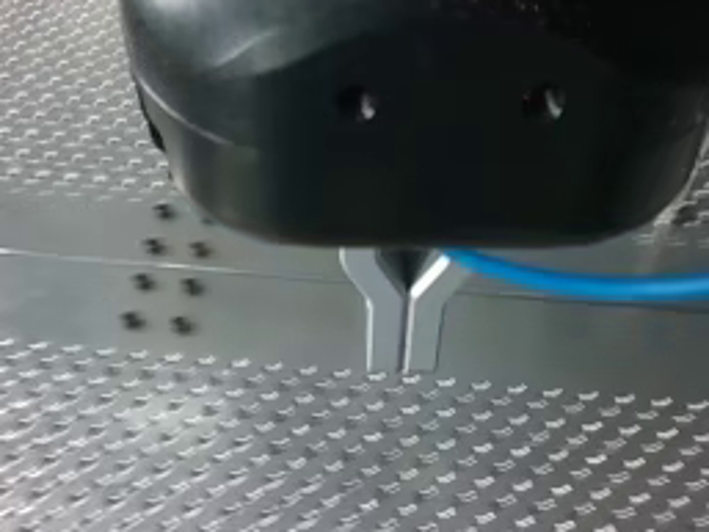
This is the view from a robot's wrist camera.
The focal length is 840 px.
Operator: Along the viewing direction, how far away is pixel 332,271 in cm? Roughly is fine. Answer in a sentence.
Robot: The distance from the camera to pixel 332,271 is 53 centimeters.
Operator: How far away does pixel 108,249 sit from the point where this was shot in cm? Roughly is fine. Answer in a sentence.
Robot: From where the picture was taken, pixel 108,249 is about 54 centimeters away.
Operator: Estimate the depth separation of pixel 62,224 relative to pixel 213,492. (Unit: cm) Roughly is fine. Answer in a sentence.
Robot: The additional distance from the camera to pixel 62,224, beyond pixel 213,492, is 12 centimeters.
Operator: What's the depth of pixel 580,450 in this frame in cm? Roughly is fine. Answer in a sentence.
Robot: From the viewpoint of this photo, pixel 580,450 is 45 centimeters away.
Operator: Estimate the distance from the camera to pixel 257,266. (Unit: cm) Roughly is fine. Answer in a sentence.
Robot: The camera's distance to pixel 257,266 comes out to 53 centimeters.
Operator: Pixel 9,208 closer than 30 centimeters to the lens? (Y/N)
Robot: N
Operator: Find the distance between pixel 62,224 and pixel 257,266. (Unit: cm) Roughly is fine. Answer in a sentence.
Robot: A string stretched from pixel 62,224 to pixel 257,266 would measure 14 centimeters.
